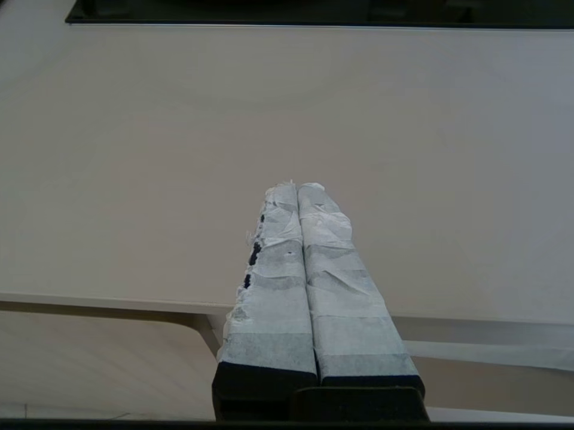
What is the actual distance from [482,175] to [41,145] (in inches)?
13.10

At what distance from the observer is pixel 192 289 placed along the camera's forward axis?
0.757 feet

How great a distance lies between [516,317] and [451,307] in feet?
0.117

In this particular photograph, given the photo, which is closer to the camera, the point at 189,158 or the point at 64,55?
the point at 189,158

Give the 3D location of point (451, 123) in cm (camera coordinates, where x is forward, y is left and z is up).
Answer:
(31.1, -12.8, 7.2)

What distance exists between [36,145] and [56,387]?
0.627ft

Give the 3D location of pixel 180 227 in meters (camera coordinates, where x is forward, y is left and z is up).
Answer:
(0.254, 0.071, -0.009)

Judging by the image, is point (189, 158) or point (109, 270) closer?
point (109, 270)

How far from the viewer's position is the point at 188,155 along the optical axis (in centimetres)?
29.0

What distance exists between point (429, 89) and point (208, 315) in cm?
25.7

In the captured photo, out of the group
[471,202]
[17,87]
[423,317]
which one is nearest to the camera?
[423,317]

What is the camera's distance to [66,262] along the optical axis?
0.238 m

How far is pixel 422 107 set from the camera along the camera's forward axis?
0.321m

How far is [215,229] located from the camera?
254 millimetres

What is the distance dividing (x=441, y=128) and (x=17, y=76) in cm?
37.2

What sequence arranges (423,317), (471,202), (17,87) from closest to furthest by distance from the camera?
(423,317) → (471,202) → (17,87)

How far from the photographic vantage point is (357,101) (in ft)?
1.064

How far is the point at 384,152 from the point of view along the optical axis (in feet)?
0.965

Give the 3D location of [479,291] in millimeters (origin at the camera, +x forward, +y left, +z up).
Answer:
(234, -113, -45)

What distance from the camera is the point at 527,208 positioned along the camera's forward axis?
10.55 inches

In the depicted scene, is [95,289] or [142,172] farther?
[142,172]

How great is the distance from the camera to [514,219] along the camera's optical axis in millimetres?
262

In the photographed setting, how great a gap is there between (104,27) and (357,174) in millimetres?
299
